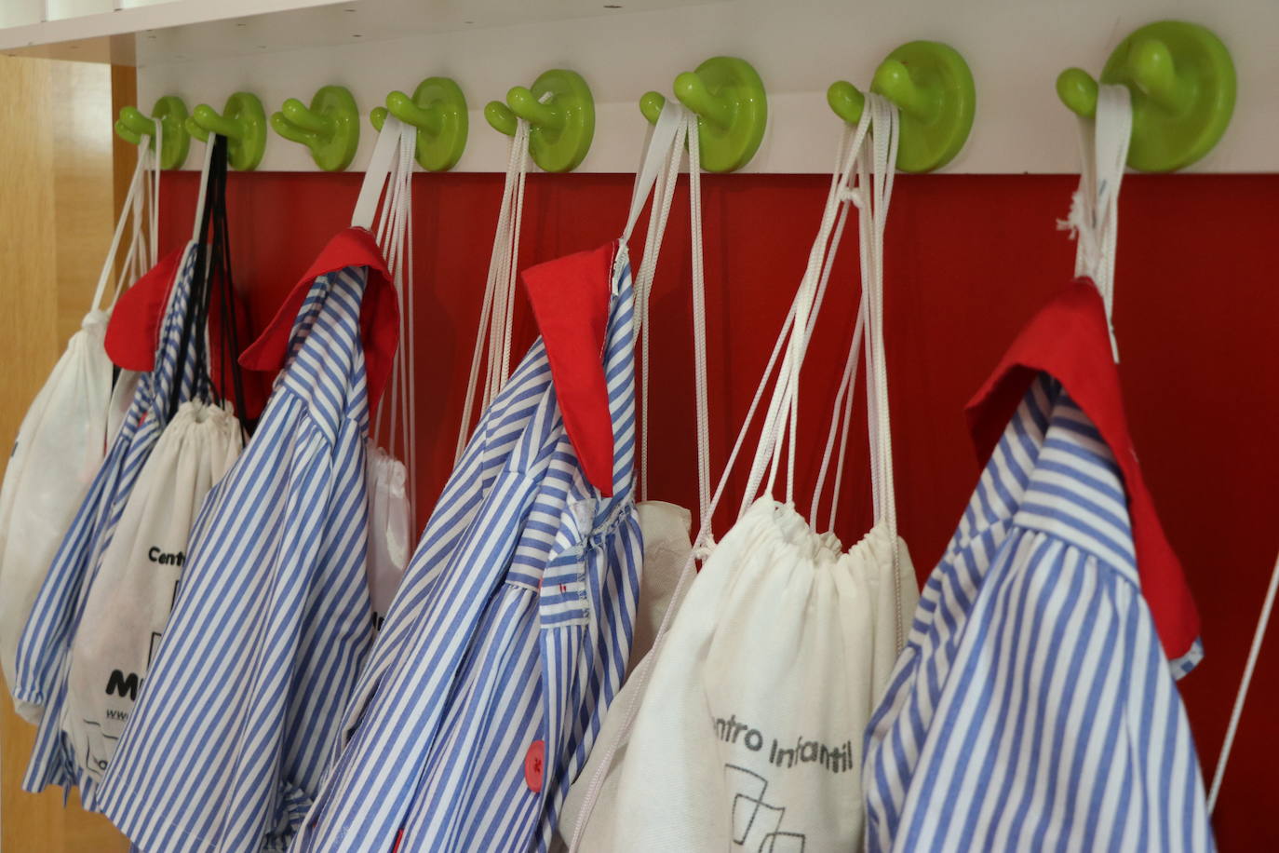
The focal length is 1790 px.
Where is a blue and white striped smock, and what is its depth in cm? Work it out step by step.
Position in the image: (91, 550)
Opposite edges: (26, 788), (191, 243)
Apparent size = √((191 − 26)² + (788 − 243)²) = 569 px
Real size ≈ 47.7 cm
Depth = focal length × real size / apparent size = 1790 × 47.7 / 569 = 150.1 cm
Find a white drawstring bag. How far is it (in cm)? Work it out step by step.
Position in the image: (400, 381)
Opposite edges: (378, 627), (397, 120)
Apparent size = √((397 − 378)² + (627 − 120)²) = 507 px
Real size ≈ 39.6 cm
Depth = focal length × real size / apparent size = 1790 × 39.6 / 507 = 139.8 cm
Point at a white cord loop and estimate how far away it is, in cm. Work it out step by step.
Position in the image: (660, 211)
Opposite edges: (641, 499), (672, 100)
Apparent size = √((672 − 641)² + (499 − 100)²) = 400 px
Real size ≈ 26.6 cm
Depth = focal length × real size / apparent size = 1790 × 26.6 / 400 = 119.0 cm
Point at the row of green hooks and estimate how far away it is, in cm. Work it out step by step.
Position in the image: (737, 113)
Opposite edges: (115, 128), (1228, 89)
Apparent size = √((1228 − 115)² + (128 − 89)²) = 1114 px
Real size ≈ 73.3 cm
Depth = focal length × real size / apparent size = 1790 × 73.3 / 1114 = 117.8 cm
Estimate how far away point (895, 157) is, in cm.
111.6
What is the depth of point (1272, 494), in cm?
105.1
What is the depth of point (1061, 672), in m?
0.910
